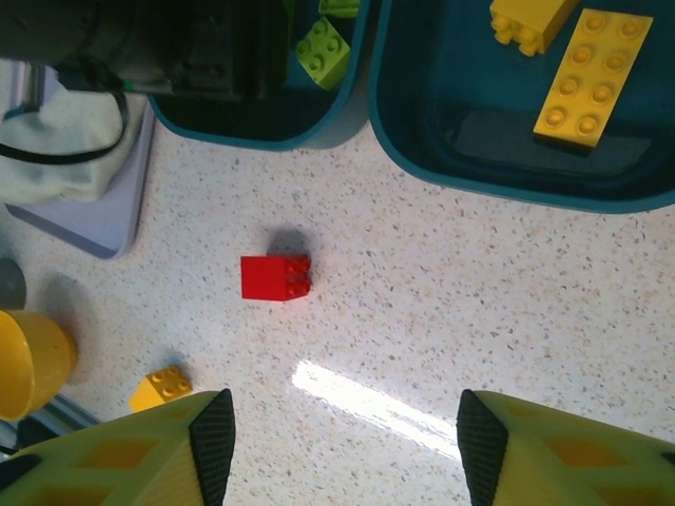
How much space is there between your fingertips and the yellow brick near (165, 385), in cm? Reply in plain English.
Looks like 31.3 centimeters.

How far from the tips of my gripper is the yellow-orange lego near (608, 39), in cm? Reply in plain English.
The fingertips are 22.4 centimeters from the yellow-orange lego near (608, 39).

How far is the red lego near (270, 278) laterally from where the fingertips are, in cm? Reply in plain English.
It's 5.0 centimeters left.

How far is it, along the gripper's heading, from the fingertips to the red lego near (270, 278), in cm? Reply in plain English.
18.5 centimeters ahead.

